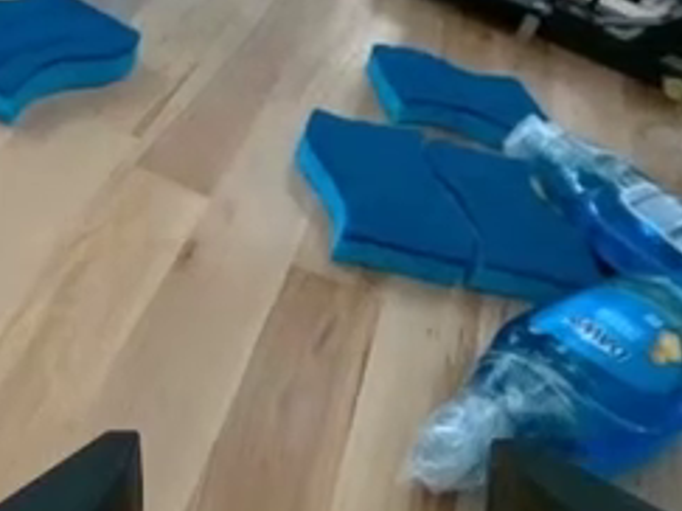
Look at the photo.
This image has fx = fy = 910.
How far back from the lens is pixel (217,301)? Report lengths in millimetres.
It's roughly 361 millimetres from the lens.

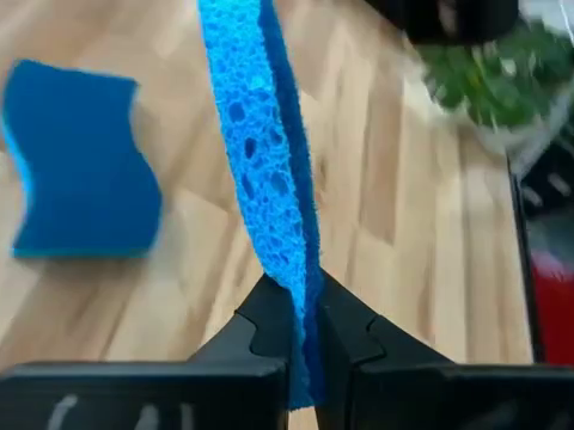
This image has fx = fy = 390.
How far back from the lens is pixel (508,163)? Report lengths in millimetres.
It's roughly 512 millimetres from the lens.

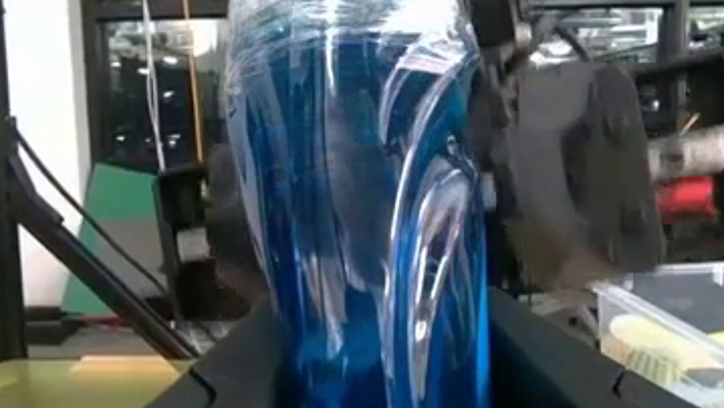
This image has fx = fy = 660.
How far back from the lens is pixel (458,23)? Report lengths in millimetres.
It's roughly 84 millimetres from the lens.

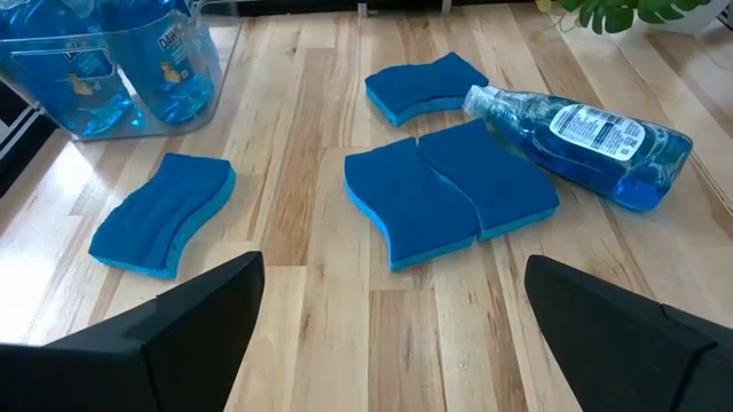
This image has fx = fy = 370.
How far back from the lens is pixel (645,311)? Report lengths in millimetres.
It's roughly 72 millimetres from the lens.

